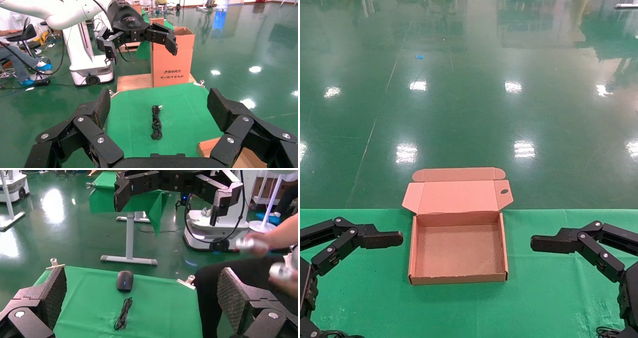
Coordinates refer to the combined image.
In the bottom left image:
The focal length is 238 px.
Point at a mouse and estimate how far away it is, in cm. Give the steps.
Pixel: (125, 280)
Opposite edges: (125, 270), (125, 291)
Span in pixels = 291 - 270 = 21 px
True span: about 8.0 cm
Depth = focal length * true span / span in pixels = 238 * 8.0 / 21 = 90.7 cm
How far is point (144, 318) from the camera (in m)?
0.76
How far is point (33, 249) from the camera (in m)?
2.57
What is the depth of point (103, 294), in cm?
83.5
